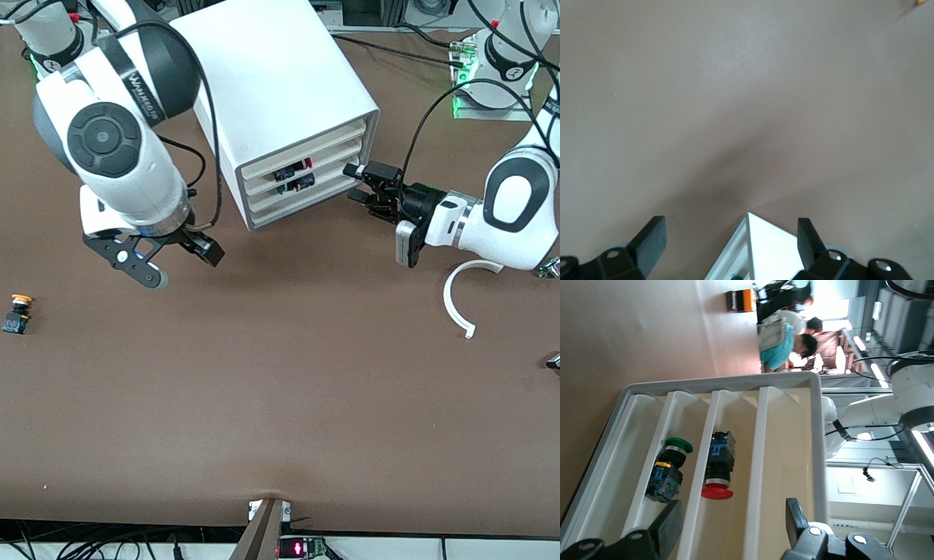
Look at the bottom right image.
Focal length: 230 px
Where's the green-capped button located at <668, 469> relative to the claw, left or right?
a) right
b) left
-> b)
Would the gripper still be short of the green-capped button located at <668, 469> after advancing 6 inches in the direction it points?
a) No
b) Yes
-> a)
